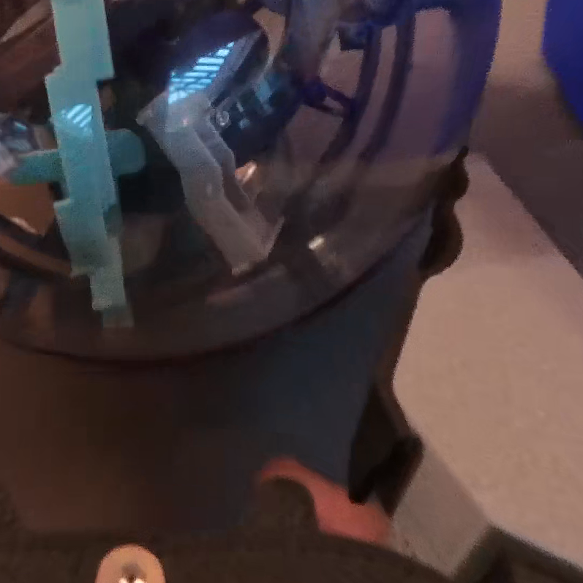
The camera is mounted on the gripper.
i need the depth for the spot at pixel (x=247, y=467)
171 millimetres

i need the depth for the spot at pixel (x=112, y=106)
81 millimetres

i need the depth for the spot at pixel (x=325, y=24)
92 millimetres

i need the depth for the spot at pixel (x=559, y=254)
108 millimetres

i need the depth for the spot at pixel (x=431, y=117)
108 millimetres

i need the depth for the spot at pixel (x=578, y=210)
191 millimetres

